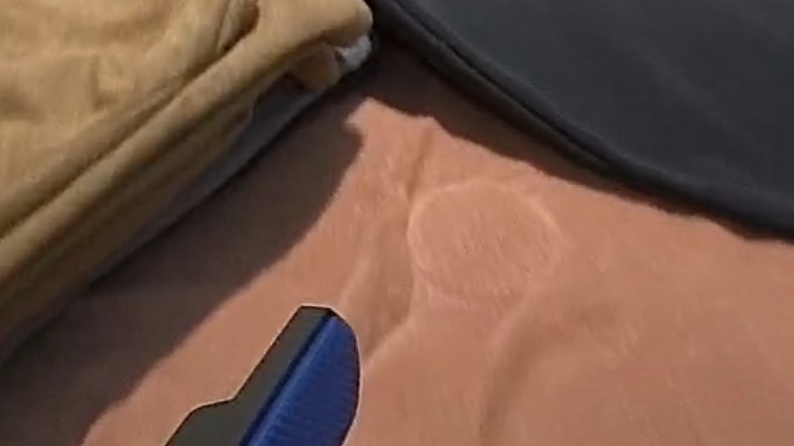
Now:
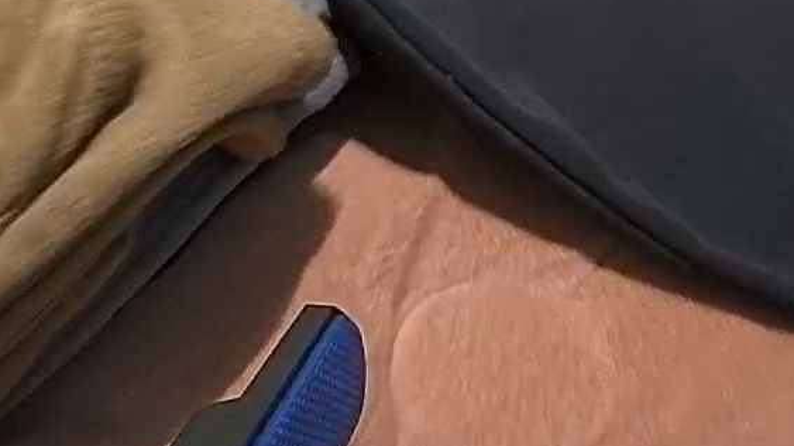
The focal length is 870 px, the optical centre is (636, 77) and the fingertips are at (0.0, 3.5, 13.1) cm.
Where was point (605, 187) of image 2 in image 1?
[551, 114]
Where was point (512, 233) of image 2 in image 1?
[489, 153]
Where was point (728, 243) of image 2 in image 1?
[638, 150]
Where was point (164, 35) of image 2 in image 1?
out of view
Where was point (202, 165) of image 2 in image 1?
[288, 82]
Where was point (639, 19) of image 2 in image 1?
[568, 17]
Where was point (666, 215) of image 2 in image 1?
[594, 132]
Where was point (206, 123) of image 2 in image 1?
[303, 40]
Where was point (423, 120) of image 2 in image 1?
[418, 84]
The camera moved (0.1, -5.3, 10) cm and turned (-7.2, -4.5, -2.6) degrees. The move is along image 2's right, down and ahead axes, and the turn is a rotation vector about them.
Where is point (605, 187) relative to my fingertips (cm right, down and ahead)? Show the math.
Same point in image 1: (551, 114)
Lens distortion: small
Without the rotation = (551, 114) rotated by (7.2, 4.5, 2.6) degrees = (620, 2)
Disparity in y = 2 − 187 = -185 px
Pixels from centre = 2 − 77 = -75 px
Depth = (focal length × move down − pixels from centre × move ahead) / disparity = (870 × (-5.3) − (-75) × 10) / (-185) = (-4611 − (-750)) / (-185) = -3861 / (-185) = 20.9 cm
Right of the camera = (x − centre x) × depth / focal length = (605 − 636) × 20.9 / 870 = -0.7 cm
Down from the camera = (y − centre y) × depth / focal length = (187 − 77) × 20.9 / 870 = 2.6 cm
From the fingertips = (right, down, depth) − fingertips = (-0.7, 2.6, 20.9) − (0.0, 3.5, 13.1) = (-0.7, -0.9, 7.8) cm
Is that point where the fingertips would close? no
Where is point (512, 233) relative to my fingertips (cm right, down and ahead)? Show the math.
Same point in image 1: (489, 153)
Lens distortion: small
Without the rotation = (489, 153) rotated by (7.2, 4.5, 2.6) degrees = (558, 38)
Disparity in y = 38 − 233 = -195 px
Pixels from centre = 38 − 77 = -39 px
Depth = (focal length × move down − pixels from centre × move ahead) / disparity = (870 × (-5.3) − (-39) × 10) / (-195) = (-4611 − (-390)) / (-195) = -4221 / (-195) = 21.6 cm
Right of the camera = (x − centre x) × depth / focal length = (512 − 636) × 21.6 / 870 = -3.1 cm
Down from the camera = (y − centre y) × depth / focal length = (233 − 77) × 21.6 / 870 = 3.9 cm
From the fingertips = (right, down, depth) − fingertips = (-3.1, 3.9, 21.6) − (0.0, 3.5, 13.1) = (-3.1, 0.4, 8.5) cm
Is that point where the fingertips would close? no
